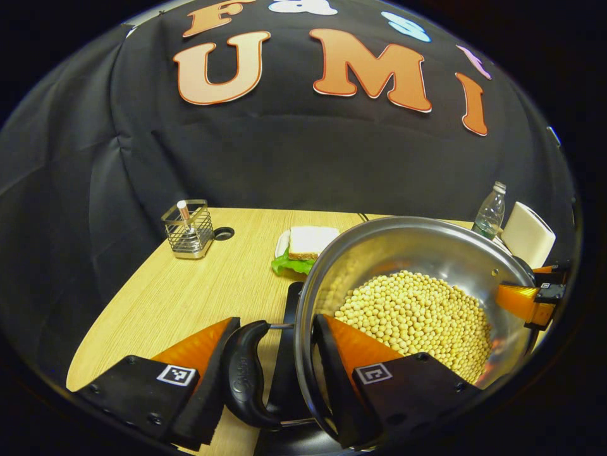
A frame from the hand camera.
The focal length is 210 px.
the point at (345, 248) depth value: 17.2 centimeters
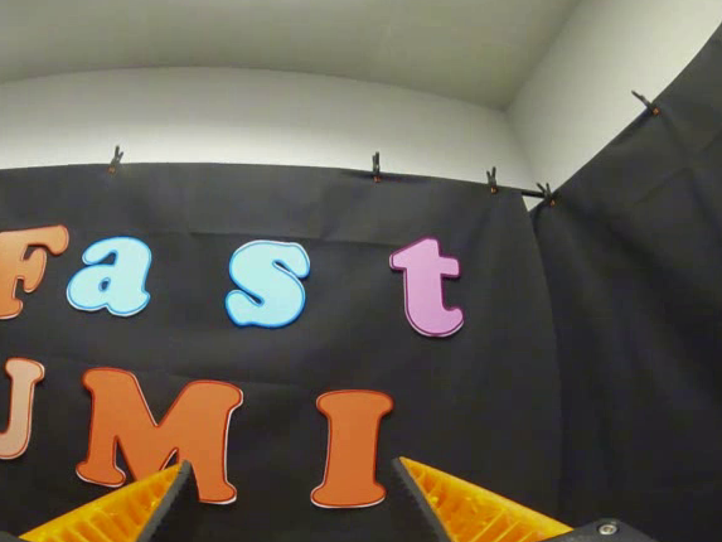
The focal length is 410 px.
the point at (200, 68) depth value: 221.4 centimeters
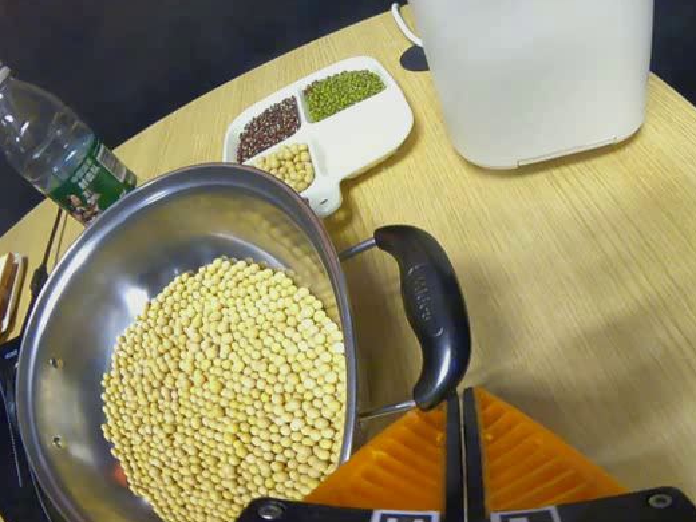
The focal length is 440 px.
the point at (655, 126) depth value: 19.3 centimeters
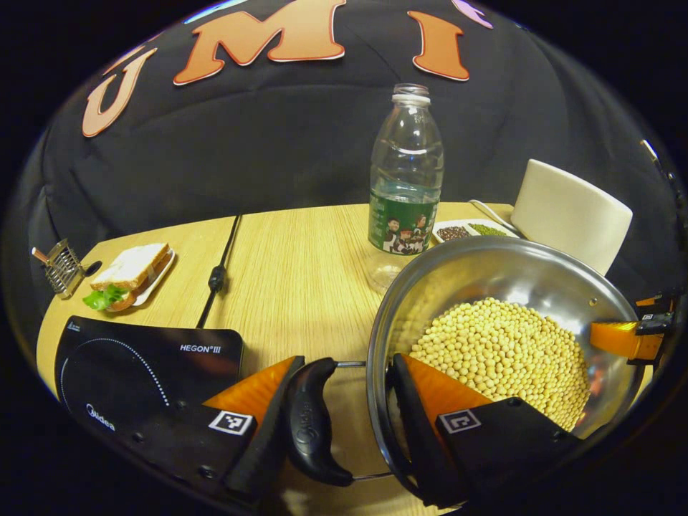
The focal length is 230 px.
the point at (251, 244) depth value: 33.1 centimeters
